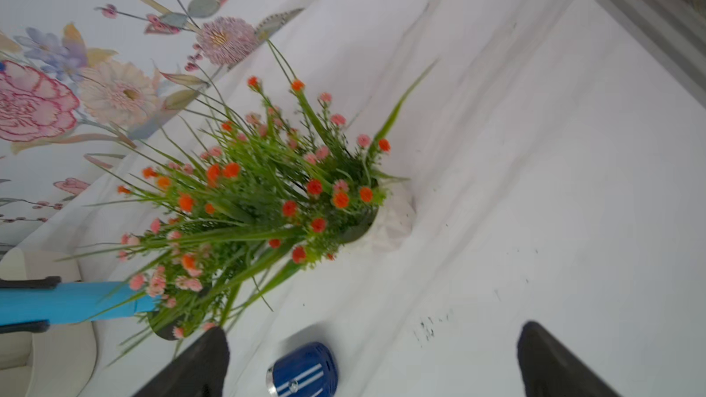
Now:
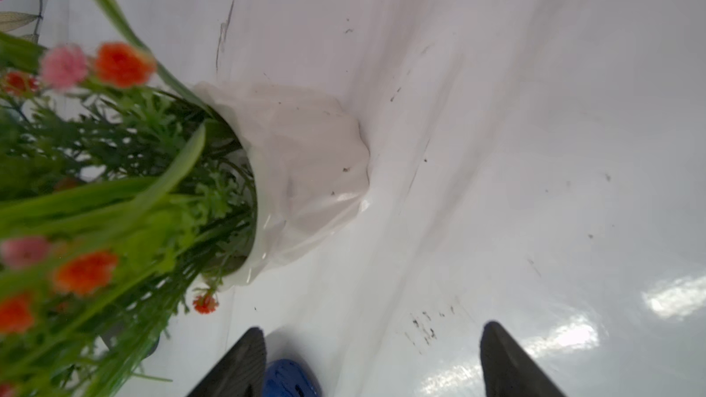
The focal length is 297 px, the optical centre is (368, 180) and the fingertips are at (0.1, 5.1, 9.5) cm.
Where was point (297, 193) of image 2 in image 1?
[391, 214]
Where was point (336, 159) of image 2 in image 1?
[404, 208]
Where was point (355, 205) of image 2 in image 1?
[402, 240]
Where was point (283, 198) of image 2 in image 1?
[386, 211]
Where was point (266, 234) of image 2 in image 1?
[376, 225]
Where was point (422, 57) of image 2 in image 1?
[453, 174]
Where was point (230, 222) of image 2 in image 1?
[362, 216]
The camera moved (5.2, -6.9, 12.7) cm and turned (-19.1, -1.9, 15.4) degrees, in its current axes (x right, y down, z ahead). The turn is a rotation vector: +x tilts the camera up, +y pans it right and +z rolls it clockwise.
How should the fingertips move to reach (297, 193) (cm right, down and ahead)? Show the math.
Same point in image 1: (391, 214)
Lens distortion: small
With the camera's turn undone = (391, 214) rotated by (19.1, 1.9, -15.4) degrees = (396, 106)
Disparity in x = 396 - 297 = 99 px
Pixels from centre = 396 - 368 = 28 px
Depth = (focal length · move right - pixels from centre · move ahead) / disparity = (297 · 5.2 - 28 · 12.7) / 99 = (1544.4 - 355.6) / 99 = 1188.8 / 99 = 12.0 cm
Right of the camera = (x - centre x) · depth / focal length = (297 - 368) · 12.0 / 297 = -2.9 cm
Down from the camera = (y - centre y) · depth / focal length = (193 - 180) · 12.0 / 297 = 0.5 cm
Offset = (right, down, depth) - fingertips = (-2.9, 0.5, 12.0) - (0.1, 5.1, 9.5) = (-3.0, -4.6, 2.5) cm
If I closed now, would that point be between the fingertips? no
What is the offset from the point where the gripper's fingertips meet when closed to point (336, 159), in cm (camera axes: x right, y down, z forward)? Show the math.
Same point in image 1: (404, 208)
Lens distortion: small
With the camera's turn undone = (404, 208) rotated by (19.1, 1.9, -15.4) degrees = (408, 96)
Disparity in x = 408 - 336 = 72 px
Pixels from centre = 408 - 368 = 40 px
Depth = (focal length · move right - pixels from centre · move ahead) / disparity = (297 · 5.2 - 40 · 12.7) / 72 = (1544.4 - 508) / 72 = 1036.4 / 72 = 14.4 cm
Right of the camera = (x - centre x) · depth / focal length = (336 - 368) · 14.4 / 297 = -1.6 cm
Down from the camera = (y - centre y) · depth / focal length = (159 - 180) · 14.4 / 297 = -1.0 cm
Offset = (right, down, depth) - fingertips = (-1.6, -1.0, 14.4) - (0.1, 5.1, 9.5) = (-1.7, -6.1, 4.9) cm
If I closed now, would that point be between the fingertips? no
